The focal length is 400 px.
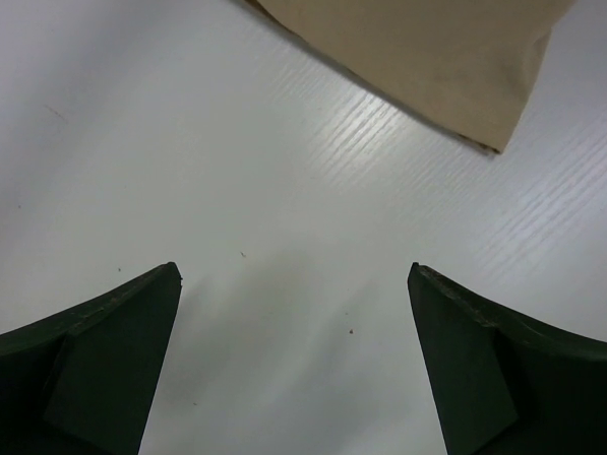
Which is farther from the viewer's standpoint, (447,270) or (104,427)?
(447,270)

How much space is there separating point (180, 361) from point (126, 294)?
0.448ft

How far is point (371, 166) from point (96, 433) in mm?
175

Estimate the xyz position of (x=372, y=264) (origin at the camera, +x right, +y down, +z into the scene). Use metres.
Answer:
(0.039, 0.021, 0.224)

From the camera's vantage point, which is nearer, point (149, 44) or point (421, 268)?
point (421, 268)

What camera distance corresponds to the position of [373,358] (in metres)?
0.227

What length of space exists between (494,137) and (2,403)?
225mm

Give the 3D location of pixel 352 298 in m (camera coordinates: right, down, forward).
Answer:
(0.028, 0.040, 0.225)

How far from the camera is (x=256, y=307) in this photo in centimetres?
22.8

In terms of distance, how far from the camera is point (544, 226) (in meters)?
0.218

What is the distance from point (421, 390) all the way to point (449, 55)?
187 millimetres

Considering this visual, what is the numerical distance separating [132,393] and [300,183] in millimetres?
141

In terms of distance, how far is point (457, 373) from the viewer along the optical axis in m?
0.102

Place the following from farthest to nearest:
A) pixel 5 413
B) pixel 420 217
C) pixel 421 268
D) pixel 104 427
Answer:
pixel 420 217 → pixel 421 268 → pixel 104 427 → pixel 5 413

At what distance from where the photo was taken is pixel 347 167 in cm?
22.2

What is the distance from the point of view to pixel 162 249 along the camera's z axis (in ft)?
0.754

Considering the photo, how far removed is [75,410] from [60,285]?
6.91 inches

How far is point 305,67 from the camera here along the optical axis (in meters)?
0.220

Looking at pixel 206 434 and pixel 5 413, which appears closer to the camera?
pixel 5 413

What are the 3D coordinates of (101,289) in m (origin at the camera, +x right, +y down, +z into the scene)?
(-0.118, 0.036, 0.233)

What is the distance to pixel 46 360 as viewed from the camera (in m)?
0.076

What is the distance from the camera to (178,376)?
233 mm

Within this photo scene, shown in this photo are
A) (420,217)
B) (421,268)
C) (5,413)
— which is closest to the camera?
(5,413)
